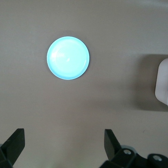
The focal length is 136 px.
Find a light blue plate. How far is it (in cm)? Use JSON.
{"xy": [68, 58], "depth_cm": 60.5}
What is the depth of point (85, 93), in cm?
62.8
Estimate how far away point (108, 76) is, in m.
0.61
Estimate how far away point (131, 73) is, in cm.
60.9
